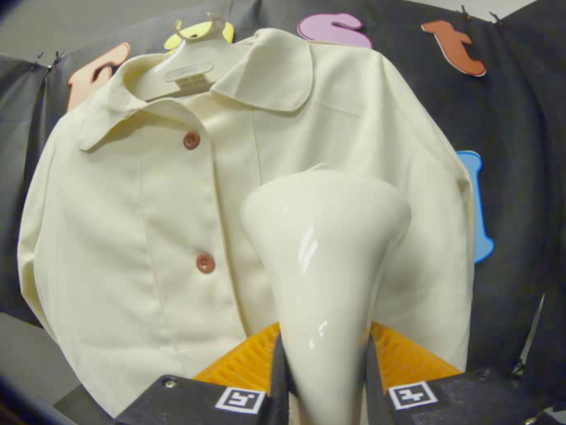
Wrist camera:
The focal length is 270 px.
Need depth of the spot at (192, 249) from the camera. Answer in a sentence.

Its depth is about 17.4 centimeters.

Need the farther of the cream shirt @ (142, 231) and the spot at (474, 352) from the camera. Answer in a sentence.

That's the spot at (474, 352).

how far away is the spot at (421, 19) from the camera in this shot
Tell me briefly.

Estimated at 52.4 centimeters.

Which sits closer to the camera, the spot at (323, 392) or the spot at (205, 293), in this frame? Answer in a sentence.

The spot at (323, 392) is the nearer one.

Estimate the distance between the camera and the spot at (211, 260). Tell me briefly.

17.2 centimeters, roughly.

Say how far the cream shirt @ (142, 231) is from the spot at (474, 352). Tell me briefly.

About 73.7 centimeters apart.

